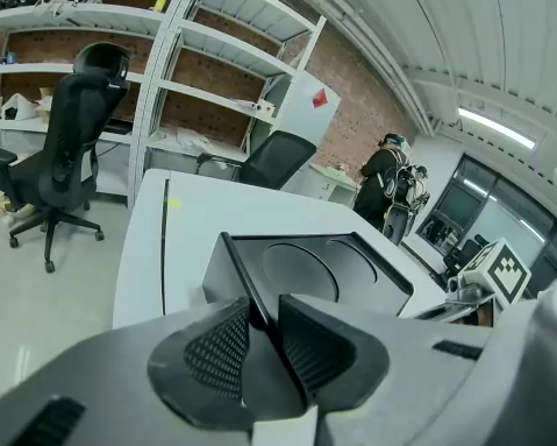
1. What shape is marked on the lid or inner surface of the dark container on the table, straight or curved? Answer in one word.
Curved
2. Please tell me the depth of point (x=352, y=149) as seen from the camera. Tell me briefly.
That's 287.7 centimetres.
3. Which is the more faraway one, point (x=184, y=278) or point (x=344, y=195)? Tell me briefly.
It's point (x=344, y=195).
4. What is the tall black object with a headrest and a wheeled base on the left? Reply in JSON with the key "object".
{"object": "office chair"}
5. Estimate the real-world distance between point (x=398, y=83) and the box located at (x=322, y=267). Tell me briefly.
It comes to 349.2 centimetres.
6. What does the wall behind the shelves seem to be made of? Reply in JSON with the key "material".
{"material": "brick"}
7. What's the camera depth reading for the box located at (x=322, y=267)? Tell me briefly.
Looks like 19.6 centimetres.
